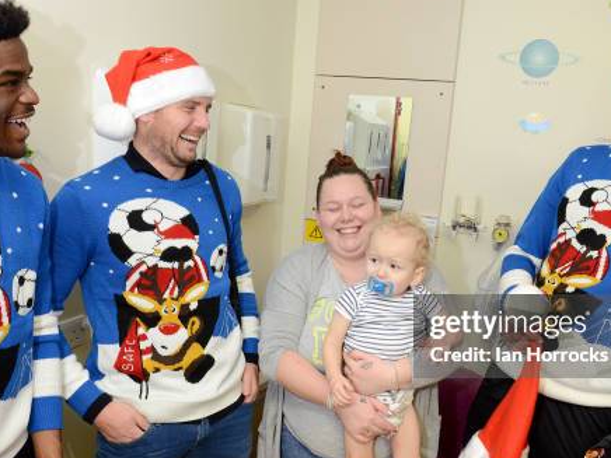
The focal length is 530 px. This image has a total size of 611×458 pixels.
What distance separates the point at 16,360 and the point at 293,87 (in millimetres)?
2258

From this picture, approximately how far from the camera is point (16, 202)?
1204 mm

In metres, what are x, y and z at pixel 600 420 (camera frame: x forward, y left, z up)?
(1.38, -0.79, -0.51)

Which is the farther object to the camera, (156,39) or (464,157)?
(464,157)

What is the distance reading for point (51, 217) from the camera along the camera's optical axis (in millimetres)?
1454

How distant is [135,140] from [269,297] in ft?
2.10

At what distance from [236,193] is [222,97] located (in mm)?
852

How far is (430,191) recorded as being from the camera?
2753 millimetres

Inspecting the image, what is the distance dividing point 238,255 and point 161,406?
565 mm

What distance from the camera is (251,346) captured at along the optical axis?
5.78ft

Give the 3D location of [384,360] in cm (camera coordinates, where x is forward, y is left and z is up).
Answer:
(155, -23, -39)

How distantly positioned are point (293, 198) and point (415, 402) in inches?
68.0

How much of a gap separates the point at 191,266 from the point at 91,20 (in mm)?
910

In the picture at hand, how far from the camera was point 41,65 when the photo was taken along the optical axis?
165 centimetres

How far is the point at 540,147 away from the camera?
2505 mm

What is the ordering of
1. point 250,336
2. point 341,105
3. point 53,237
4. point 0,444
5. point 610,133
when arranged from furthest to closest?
point 341,105, point 610,133, point 250,336, point 53,237, point 0,444

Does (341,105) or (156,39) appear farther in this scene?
(341,105)

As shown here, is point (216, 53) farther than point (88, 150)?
Yes

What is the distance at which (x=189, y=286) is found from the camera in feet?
5.08

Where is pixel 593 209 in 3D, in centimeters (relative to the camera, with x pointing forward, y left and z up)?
(148, -82, 6)

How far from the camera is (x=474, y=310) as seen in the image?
5.81 ft

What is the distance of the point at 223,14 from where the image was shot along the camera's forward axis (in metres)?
2.44

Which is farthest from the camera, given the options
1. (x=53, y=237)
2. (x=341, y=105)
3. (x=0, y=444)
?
(x=341, y=105)
